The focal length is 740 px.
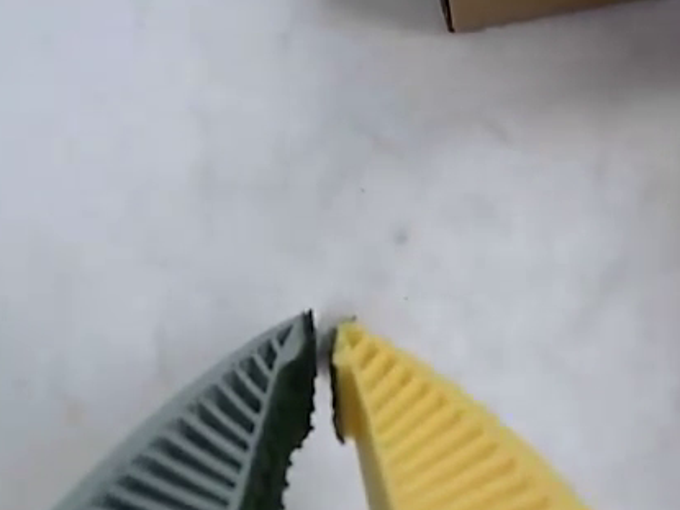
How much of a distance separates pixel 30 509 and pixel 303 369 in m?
0.096

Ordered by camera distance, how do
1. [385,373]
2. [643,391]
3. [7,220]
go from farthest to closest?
1. [7,220]
2. [643,391]
3. [385,373]

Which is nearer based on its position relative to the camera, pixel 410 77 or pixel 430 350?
pixel 430 350

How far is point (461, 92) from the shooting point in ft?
0.661

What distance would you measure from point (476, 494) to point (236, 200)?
0.128m

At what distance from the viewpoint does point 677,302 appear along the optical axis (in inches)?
6.51

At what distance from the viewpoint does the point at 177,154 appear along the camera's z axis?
216 mm

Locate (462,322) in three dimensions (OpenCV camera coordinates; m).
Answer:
(0.029, 0.016, 0.176)

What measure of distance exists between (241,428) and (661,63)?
14.8 centimetres

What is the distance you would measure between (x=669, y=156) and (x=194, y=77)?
0.453 ft

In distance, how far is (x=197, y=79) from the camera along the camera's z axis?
0.742ft

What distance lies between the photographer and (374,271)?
7.35 inches

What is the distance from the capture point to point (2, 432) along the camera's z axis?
19.3 centimetres

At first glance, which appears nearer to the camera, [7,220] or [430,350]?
[430,350]

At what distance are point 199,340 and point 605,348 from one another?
0.099 metres

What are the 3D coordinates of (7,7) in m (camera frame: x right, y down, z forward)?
(-0.116, -0.086, 0.260)

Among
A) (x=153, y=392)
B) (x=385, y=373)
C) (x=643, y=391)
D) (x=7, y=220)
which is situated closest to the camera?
(x=385, y=373)

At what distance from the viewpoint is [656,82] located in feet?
0.617

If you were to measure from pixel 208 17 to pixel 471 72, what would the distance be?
0.089 meters

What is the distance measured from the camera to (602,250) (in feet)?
0.572

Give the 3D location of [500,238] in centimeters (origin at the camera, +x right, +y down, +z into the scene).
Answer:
(4.0, -0.4, 18.2)

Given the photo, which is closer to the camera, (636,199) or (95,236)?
(636,199)

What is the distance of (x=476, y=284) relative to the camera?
7.03 inches
